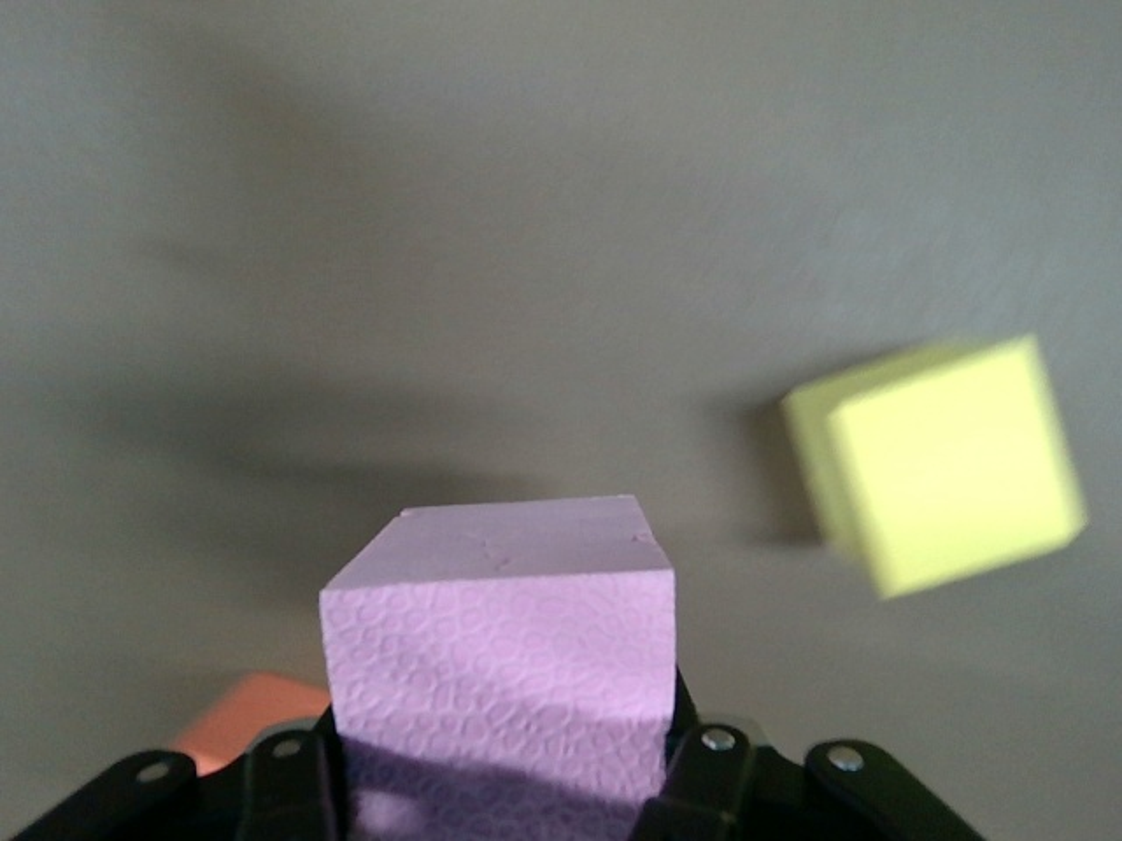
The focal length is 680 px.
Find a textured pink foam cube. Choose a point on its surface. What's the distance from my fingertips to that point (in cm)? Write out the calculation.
Where the fingertips would meet: at (520, 670), depth ≈ 16.4 cm
Textured pink foam cube: at (500, 635), depth ≈ 11.4 cm
Forward = object depth - fingertip depth = 11.4 - 16.4 = -5.0 cm
Right of the fingertips ≈ 0.0 cm
Down from the fingertips ≈ -2.4 cm
Total distance = √(forward² + right² + down²) = √((-5.0)² + 0.0² + (-2.4)²) = 5.5 cm
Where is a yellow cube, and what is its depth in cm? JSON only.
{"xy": [933, 447], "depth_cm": 19.9}
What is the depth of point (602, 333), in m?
0.263
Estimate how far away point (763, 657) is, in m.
0.272
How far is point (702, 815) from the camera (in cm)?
8.7
